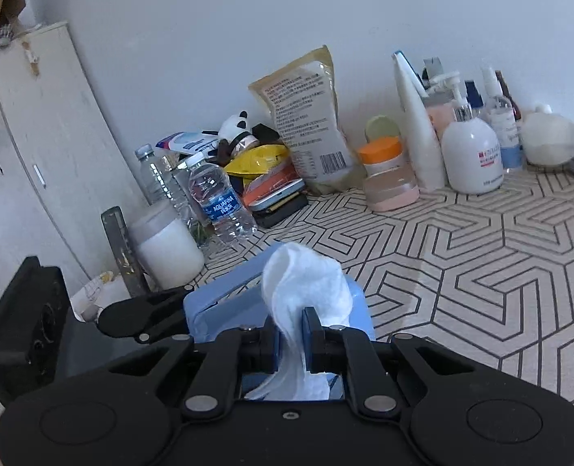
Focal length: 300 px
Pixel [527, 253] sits 181 millimetres from the camera.
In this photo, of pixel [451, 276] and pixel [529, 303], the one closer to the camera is pixel [529, 303].
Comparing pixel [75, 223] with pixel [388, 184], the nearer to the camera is pixel [388, 184].
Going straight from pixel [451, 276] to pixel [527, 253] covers 69 millimetres.
